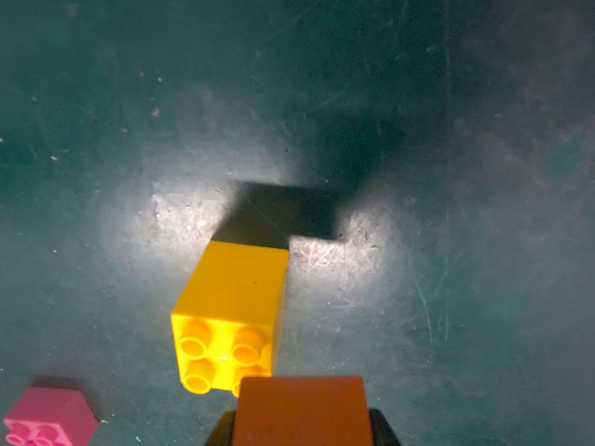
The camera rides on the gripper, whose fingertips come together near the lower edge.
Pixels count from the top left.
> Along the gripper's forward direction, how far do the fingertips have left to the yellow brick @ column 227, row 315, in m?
0.024m
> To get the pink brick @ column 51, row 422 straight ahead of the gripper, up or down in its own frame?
Down
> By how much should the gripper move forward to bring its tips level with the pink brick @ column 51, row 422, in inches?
2.4in
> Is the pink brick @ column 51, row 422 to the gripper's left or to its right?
Left
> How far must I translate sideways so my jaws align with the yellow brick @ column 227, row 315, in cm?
2.0cm left
